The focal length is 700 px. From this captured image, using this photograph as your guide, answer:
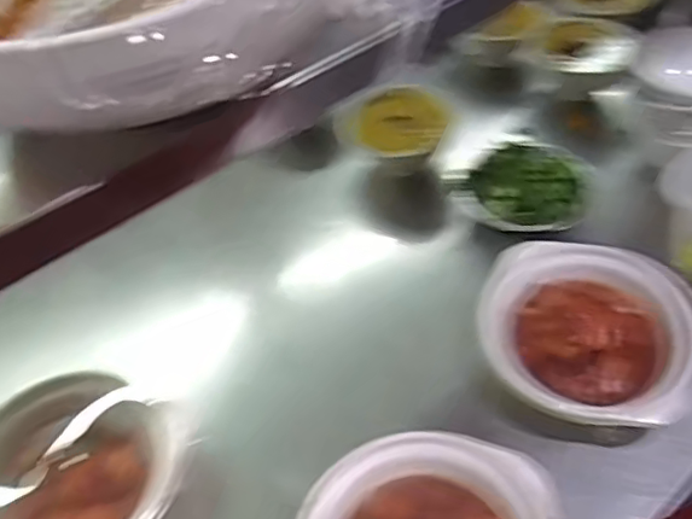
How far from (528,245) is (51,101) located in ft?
2.310

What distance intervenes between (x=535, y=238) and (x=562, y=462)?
312mm

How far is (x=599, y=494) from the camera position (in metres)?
0.742

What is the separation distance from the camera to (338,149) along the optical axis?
1.100m

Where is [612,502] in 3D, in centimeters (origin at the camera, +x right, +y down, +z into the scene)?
(28.3, 25.8, 73.3)

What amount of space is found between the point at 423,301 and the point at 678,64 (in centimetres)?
51.9

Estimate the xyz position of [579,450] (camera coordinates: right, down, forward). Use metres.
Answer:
(0.264, 0.217, 0.786)

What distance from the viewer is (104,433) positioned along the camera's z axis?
2.679 feet

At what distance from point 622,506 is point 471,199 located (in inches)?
17.96

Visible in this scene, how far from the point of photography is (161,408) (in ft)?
2.763

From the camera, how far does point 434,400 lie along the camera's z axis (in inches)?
34.10

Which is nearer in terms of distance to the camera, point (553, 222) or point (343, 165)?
point (553, 222)

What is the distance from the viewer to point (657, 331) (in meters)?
0.845

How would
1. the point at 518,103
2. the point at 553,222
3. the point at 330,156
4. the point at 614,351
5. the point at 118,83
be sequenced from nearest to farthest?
the point at 118,83, the point at 614,351, the point at 553,222, the point at 330,156, the point at 518,103

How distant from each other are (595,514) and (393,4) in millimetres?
558

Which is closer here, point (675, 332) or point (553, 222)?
point (675, 332)

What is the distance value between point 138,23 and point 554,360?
661 mm

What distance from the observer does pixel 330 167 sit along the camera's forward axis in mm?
1109

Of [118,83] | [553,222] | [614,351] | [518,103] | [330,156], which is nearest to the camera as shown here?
[118,83]

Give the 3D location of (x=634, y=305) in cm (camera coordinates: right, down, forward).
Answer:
(35.9, 5.8, 86.1)

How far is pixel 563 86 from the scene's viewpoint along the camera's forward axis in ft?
3.913

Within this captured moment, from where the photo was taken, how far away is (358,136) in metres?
1.092
